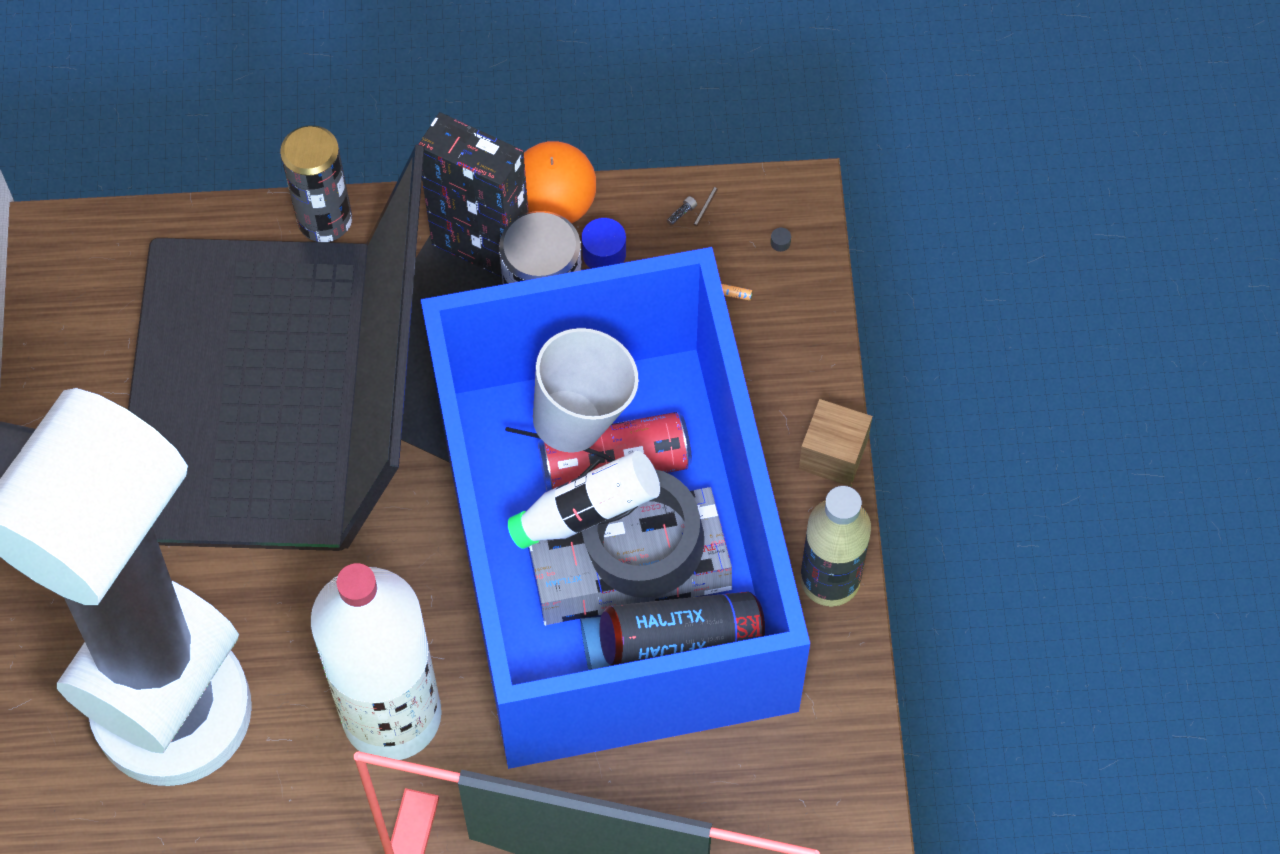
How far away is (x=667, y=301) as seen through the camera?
7.667 ft

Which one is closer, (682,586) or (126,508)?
(126,508)

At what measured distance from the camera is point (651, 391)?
241.7 cm

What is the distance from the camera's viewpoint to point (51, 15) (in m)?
3.532

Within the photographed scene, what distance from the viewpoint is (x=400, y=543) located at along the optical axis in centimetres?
235.7

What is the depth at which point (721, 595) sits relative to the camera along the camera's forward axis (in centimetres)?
222.2

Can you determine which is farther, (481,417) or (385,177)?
(385,177)

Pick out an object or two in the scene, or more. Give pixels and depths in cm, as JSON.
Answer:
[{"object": "laptop", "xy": [279, 379], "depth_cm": 241.4}, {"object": "cup", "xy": [581, 388], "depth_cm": 231.2}]

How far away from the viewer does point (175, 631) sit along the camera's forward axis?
2.065 m

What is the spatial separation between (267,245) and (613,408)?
1.363ft

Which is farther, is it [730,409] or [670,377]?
[670,377]

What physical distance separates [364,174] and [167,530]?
1158mm

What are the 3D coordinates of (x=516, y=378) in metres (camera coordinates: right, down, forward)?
(-0.115, -0.045, 2.414)

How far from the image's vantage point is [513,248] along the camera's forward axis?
236.0 centimetres

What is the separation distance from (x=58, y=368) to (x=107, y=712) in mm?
427

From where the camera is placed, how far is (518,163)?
2.324 m

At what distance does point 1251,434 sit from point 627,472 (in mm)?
1328

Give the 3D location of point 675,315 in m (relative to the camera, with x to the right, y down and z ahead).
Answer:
(0.032, -0.101, 2.365)
